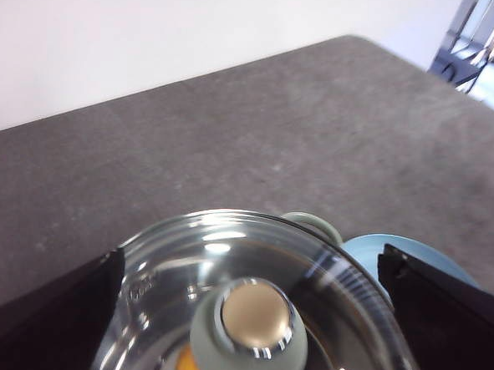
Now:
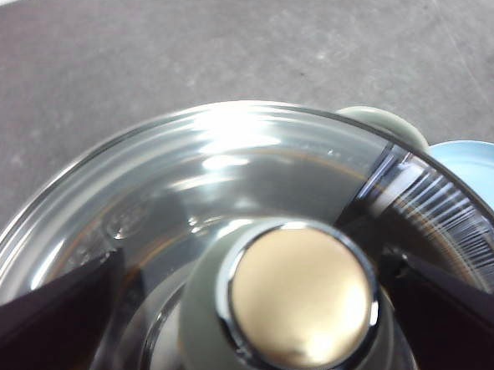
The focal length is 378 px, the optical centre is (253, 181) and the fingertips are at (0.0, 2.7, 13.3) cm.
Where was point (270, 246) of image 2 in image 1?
[242, 291]
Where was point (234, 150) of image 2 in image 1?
[217, 240]
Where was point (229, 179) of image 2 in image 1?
[214, 260]
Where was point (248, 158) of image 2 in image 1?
[227, 245]
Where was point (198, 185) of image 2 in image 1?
[194, 263]
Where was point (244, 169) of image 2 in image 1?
[224, 253]
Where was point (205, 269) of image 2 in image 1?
[205, 307]
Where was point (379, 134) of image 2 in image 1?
[306, 232]
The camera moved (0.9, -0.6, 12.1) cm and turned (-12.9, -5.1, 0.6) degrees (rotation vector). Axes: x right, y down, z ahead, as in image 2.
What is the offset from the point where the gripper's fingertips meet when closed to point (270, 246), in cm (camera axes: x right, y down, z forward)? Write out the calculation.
Same point in image 1: (242, 291)
Lens distortion: small
Without the rotation = (242, 291) rotated by (12.9, 5.1, -0.6) degrees = (276, 203)
Shift in y = 203 - 246 = -43 px
Pixels from centre = 203 - 181 = 22 px
Depth = (focal length * move down - pixels from centre * move ahead) / shift = (378 * (-0.6) - 22 * 12.1) / (-43) = (-226.8 - 266.2) / (-43) = -493 / (-43) = 11.5 cm
Right of the camera = (x - centre x) * depth / focal length = (270 - 253) * 11.5 / 378 = 0.5 cm
Down from the camera = (y - centre y) * depth / focal length = (246 - 181) * 11.5 / 378 = 2.0 cm
Offset = (right, down, depth) - fingertips = (0.5, 2.0, 11.5) - (0.0, 2.7, 13.3) = (0.5, -0.7, -1.8) cm
If I closed now, would that point be between the fingertips? maybe
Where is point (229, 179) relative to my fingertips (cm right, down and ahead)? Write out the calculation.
Same point in image 1: (214, 260)
Lens distortion: small
Without the rotation = (214, 260) rotated by (12.9, 5.1, -0.6) degrees = (249, 174)
Shift in x = 249 - 229 = 20 px
Pixels from centre = 249 - 253 = -4 px
Depth = (focal length * move right - pixels from centre * move ahead) / shift = (378 * 0.9 - (-4) * 12.1) / 20 = (340.2 - (-48.4)) / 20 = 388.6 / 20 = 19.4 cm
Right of the camera = (x - centre x) * depth / focal length = (229 - 253) * 19.4 / 378 = -1.2 cm
Down from the camera = (y - centre y) * depth / focal length = (179 - 181) * 19.4 / 378 = -0.1 cm
Offset = (right, down, depth) - fingertips = (-1.2, -0.1, 19.4) - (0.0, 2.7, 13.3) = (-1.2, -2.8, 6.1) cm
If I closed now, would that point be between the fingertips? no
